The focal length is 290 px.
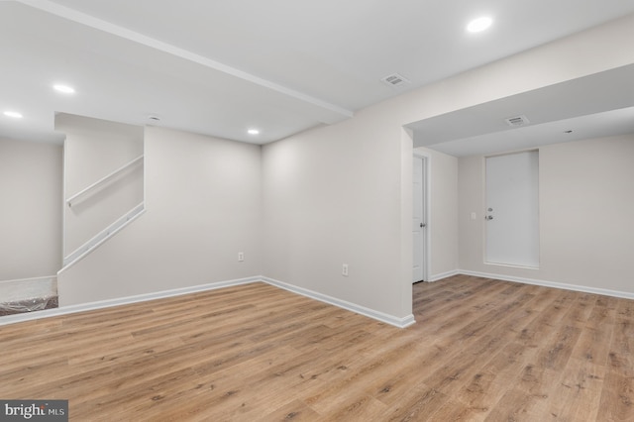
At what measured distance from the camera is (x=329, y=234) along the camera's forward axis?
12.6 ft

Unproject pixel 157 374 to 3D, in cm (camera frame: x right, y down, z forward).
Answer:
(-114, 117, 206)

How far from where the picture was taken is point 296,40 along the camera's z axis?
6.89 ft

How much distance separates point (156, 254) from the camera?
395 cm

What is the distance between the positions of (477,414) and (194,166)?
4220mm

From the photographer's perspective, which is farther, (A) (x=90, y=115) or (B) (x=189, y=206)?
(B) (x=189, y=206)

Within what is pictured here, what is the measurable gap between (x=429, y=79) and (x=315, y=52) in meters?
1.15

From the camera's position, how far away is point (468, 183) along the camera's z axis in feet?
19.1

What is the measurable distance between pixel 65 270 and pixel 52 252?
1819 millimetres

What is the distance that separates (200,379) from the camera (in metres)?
2.00

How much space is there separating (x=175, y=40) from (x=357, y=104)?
190 centimetres

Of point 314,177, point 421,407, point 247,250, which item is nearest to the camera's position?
point 421,407

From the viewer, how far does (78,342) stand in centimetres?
258

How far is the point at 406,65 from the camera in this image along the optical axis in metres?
2.46

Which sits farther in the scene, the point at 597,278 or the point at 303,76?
the point at 597,278

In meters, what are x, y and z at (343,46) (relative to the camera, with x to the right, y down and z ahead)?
(0.20, -1.24, 2.17)

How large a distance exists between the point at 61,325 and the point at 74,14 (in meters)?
2.89

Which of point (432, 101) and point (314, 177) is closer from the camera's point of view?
point (432, 101)

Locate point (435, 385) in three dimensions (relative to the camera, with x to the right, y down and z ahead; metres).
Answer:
(0.79, 1.17, 1.93)

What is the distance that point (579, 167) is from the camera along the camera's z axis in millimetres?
4555

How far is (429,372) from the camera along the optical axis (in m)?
2.09

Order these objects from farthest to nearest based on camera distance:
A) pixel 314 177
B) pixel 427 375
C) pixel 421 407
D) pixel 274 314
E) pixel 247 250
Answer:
pixel 247 250
pixel 314 177
pixel 274 314
pixel 427 375
pixel 421 407

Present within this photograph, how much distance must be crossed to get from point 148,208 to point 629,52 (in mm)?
4810
